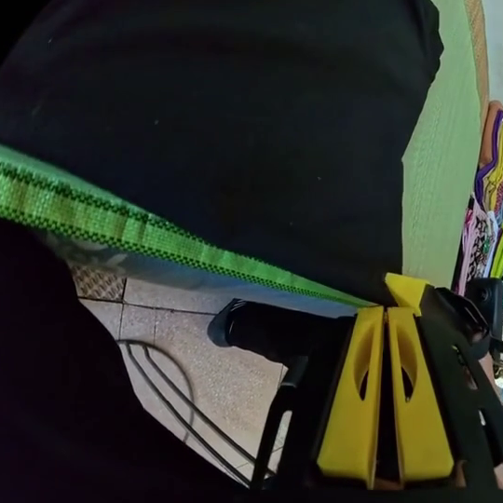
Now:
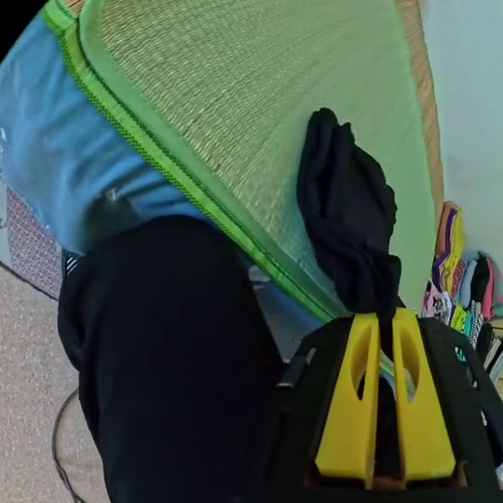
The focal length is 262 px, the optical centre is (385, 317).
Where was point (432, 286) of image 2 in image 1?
[475, 203]
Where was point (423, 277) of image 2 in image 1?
[467, 187]
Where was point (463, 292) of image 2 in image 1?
out of view
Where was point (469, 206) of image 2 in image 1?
out of view
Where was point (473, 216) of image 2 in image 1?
out of view
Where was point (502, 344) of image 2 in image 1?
out of view
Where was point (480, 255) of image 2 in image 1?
out of view
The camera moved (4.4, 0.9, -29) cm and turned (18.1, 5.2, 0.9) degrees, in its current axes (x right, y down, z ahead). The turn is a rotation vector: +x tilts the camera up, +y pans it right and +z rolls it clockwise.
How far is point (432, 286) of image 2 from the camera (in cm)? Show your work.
Same point in image 1: (475, 203)
Lens distortion: too large to triangulate
Depth by eye ≈ 181.0 cm
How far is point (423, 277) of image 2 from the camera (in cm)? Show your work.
Same point in image 1: (467, 187)
Lens distortion: too large to triangulate
Depth by eye ≈ 165.8 cm
